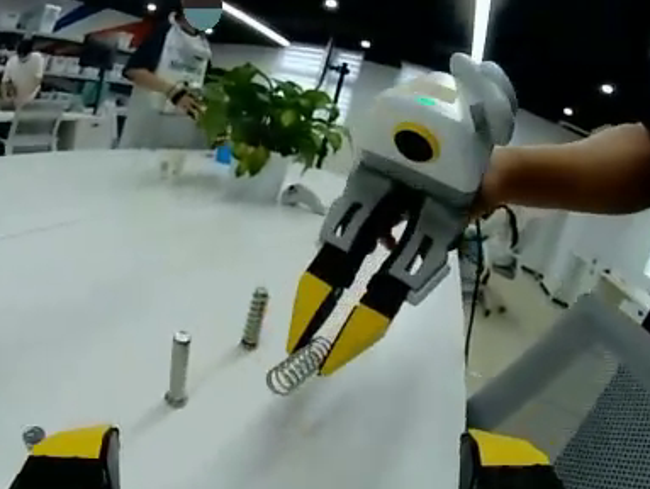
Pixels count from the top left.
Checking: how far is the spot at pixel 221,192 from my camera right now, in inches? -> 33.9
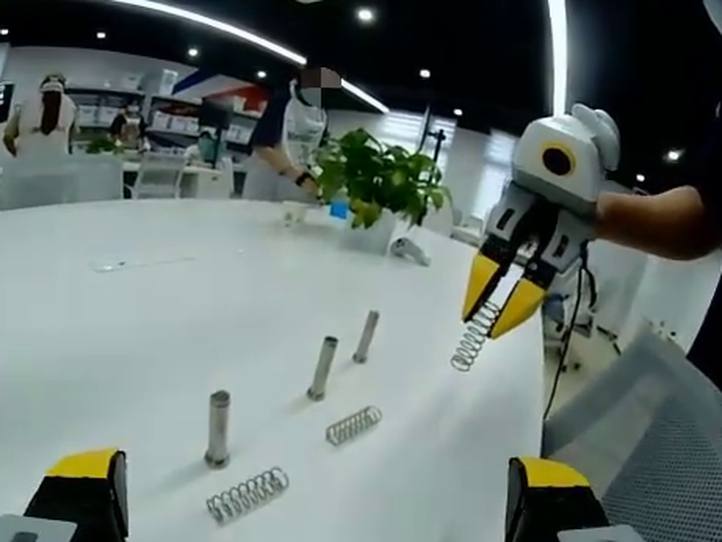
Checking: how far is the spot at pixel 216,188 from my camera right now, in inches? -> 117.6
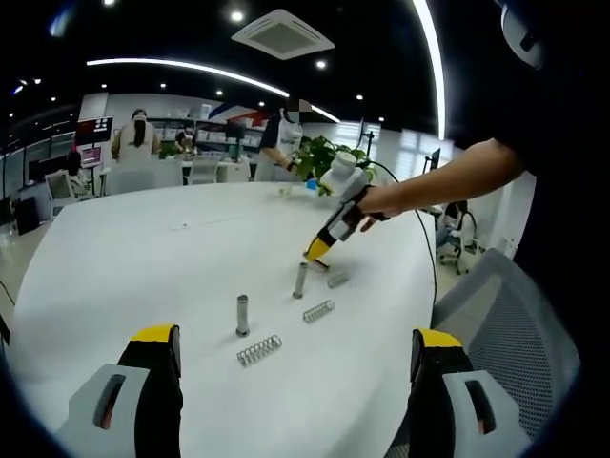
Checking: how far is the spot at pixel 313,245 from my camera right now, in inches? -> 14.3
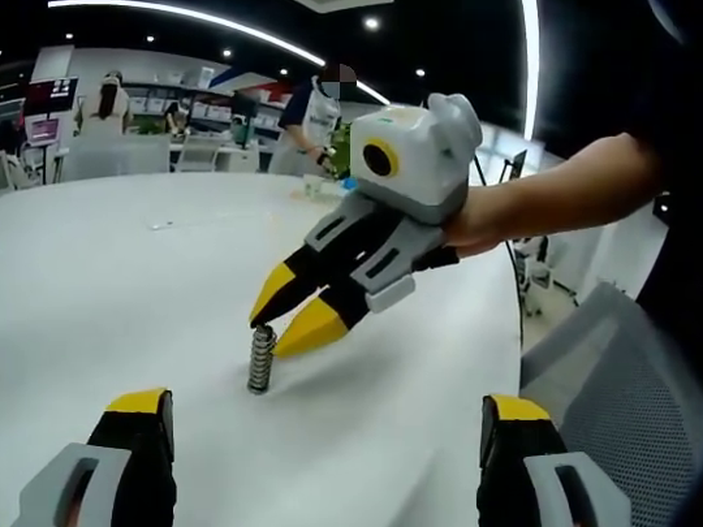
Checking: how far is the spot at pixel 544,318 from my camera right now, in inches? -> 105.7
